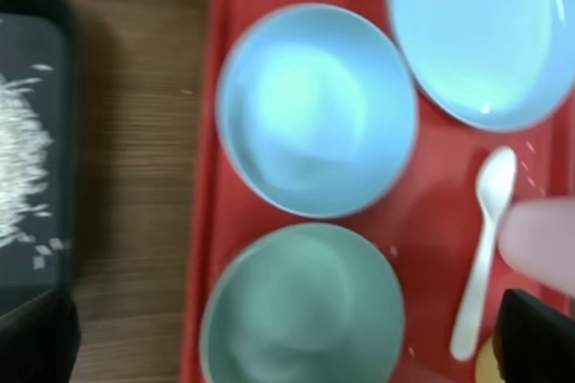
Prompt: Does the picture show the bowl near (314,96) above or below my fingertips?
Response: Above

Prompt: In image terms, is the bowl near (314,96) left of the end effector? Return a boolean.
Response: False

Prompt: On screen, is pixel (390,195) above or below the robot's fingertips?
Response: Above

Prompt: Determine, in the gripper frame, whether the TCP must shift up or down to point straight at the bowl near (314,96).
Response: down

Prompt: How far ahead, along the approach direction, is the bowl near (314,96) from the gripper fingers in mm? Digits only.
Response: 221

